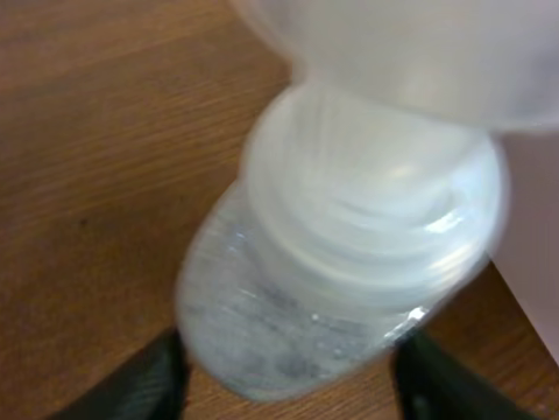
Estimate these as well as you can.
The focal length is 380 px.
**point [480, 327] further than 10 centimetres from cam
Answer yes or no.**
Yes.

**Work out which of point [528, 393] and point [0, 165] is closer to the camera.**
Point [528, 393].

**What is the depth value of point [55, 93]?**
23.6 centimetres.

